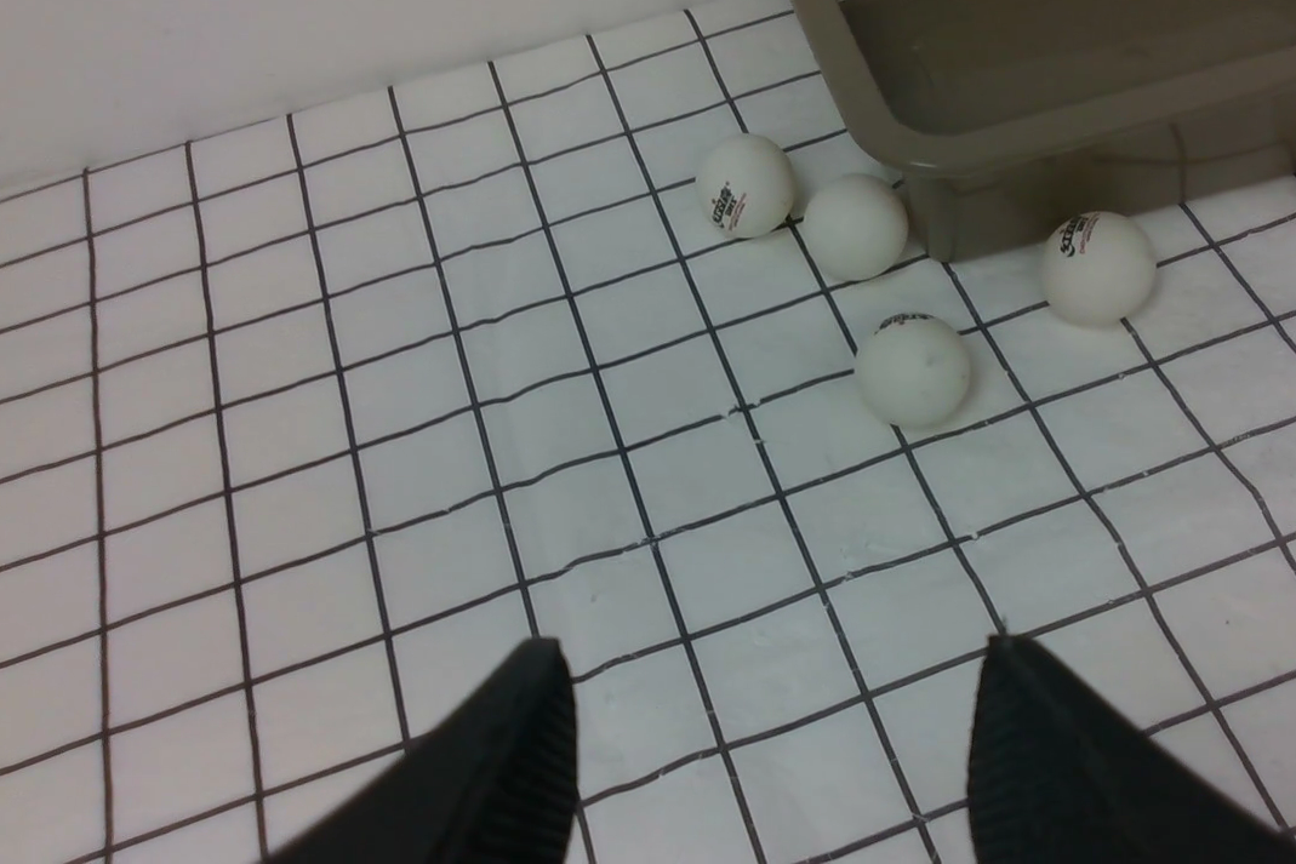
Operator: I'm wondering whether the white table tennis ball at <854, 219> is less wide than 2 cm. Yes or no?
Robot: No.
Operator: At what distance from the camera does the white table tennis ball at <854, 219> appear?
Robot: About 40.8 cm.
